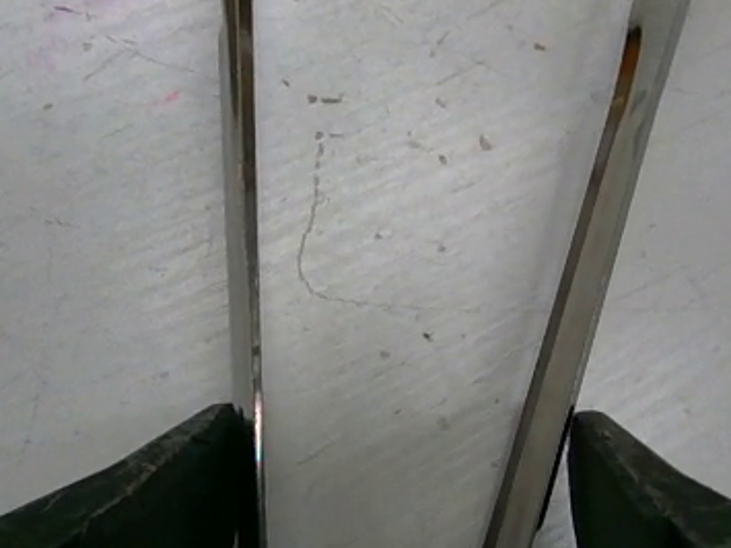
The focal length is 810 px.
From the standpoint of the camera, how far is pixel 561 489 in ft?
0.521

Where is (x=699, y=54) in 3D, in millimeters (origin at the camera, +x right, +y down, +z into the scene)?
(73, -48, 176)

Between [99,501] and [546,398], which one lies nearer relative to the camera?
[99,501]

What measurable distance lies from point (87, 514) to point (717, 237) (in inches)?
5.39

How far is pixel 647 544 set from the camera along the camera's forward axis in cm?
9.0

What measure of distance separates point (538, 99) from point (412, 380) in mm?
64

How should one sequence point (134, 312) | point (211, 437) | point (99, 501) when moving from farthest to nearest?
point (134, 312) → point (211, 437) → point (99, 501)

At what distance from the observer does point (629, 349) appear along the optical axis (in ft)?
0.540

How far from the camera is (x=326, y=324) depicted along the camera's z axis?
159 millimetres

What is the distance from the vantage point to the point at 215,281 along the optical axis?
6.22 inches

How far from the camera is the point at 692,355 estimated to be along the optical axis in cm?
16.6

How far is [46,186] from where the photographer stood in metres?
0.157

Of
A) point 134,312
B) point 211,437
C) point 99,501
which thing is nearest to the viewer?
point 99,501

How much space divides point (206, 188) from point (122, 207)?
1.6 centimetres

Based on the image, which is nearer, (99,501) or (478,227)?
(99,501)

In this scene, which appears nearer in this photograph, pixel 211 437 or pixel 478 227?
pixel 211 437

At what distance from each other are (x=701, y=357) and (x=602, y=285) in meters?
0.027

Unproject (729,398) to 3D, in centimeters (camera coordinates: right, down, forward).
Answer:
(7.8, 2.6, 16.5)

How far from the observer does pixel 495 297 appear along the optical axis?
163mm

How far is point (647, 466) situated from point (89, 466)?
100mm

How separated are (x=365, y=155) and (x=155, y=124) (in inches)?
1.60

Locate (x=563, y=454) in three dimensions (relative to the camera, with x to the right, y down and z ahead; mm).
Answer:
(40, 37, 160)

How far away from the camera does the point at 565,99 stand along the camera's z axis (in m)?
0.171
